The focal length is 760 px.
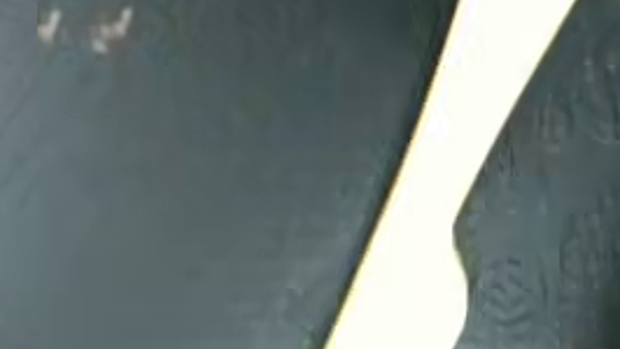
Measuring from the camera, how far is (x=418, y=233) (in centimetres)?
14.9

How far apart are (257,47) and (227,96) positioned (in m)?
0.012

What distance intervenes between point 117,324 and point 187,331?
1.6cm

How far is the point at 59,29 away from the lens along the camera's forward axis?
5.85 inches

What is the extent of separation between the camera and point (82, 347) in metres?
0.175

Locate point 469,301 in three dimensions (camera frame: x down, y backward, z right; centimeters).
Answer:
(2.6, -15.6, 3.3)

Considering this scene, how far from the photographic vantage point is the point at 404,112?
0.145 meters

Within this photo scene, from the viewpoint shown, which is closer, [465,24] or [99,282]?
[465,24]

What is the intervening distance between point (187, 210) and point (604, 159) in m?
0.084

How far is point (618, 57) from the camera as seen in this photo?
135 mm

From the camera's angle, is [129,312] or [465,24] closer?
[465,24]

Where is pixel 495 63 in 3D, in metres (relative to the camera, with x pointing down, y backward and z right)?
(-0.020, -0.136, 0.034)

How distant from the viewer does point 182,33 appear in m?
0.145

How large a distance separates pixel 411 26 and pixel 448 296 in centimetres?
5.5

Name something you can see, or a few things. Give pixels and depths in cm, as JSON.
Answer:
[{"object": "yellow knife", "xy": [476, 117], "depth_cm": 14.1}]

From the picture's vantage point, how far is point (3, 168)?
0.161 m

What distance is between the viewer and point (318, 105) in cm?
14.7
